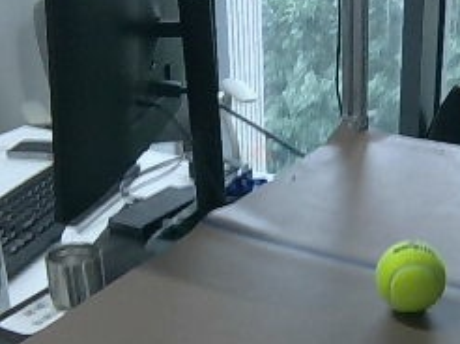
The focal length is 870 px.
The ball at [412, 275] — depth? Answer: 80.9cm.
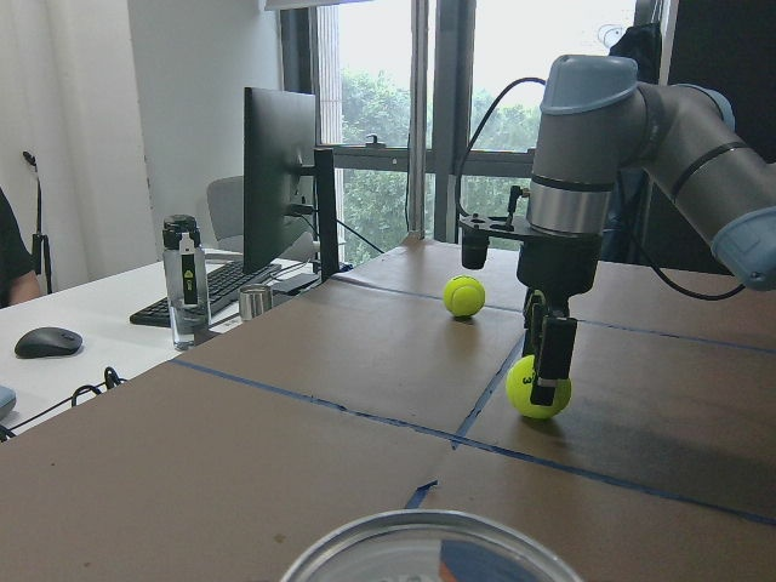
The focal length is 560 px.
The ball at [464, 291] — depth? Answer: 87.0cm.
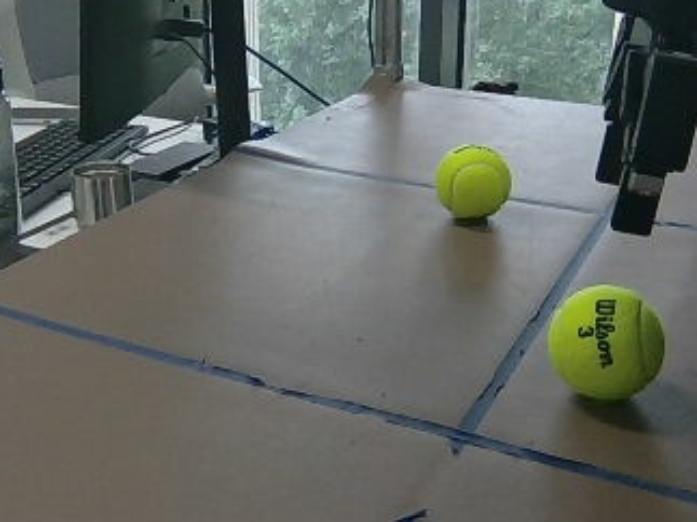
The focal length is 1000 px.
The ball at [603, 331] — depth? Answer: 58.4cm.
